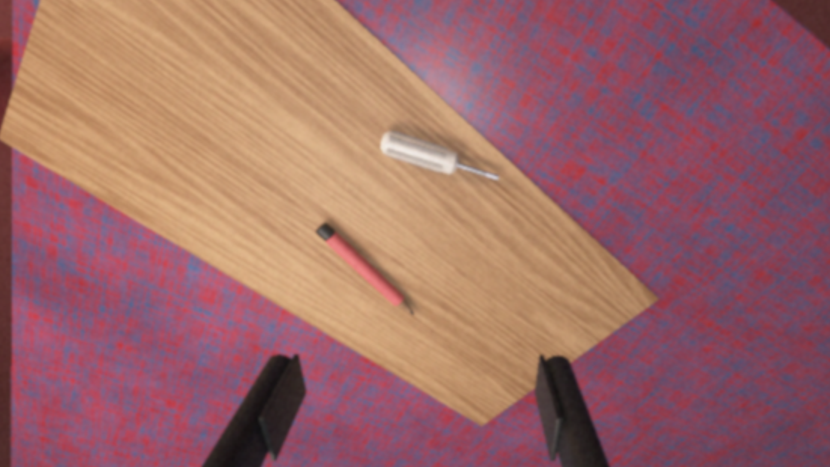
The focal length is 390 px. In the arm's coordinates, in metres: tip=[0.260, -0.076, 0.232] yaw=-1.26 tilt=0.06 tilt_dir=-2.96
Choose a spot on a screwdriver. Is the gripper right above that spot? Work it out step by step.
Screwdriver: pixel (425, 154)
Spot straight below the gripper: (443, 169)
Offset right in the image ~ -0.012 m
Offset up in the image ~ 0.011 m
Image right, in the arm's axes = (cos(yaw), sin(yaw)) = (cos(-1.26), sin(-1.26)) = (0.306, -0.952)
Image up, in the arm's axes = (-sin(yaw), cos(yaw)) = (0.952, 0.306)
Move = offset right * image right + offset up * image up = -0.012 * (0.306, -0.952) + 0.011 * (0.952, 0.306) = (0.007, 0.015) m
Target = tip + move = (0.260, -0.076) + (0.007, 0.015) = (0.267, -0.061) m
Distance to move = sqrt(0.007**2 + 0.015**2) = 0.017 m
Lined up (within 0.02 m)? 0.017 < 0.02, so yes
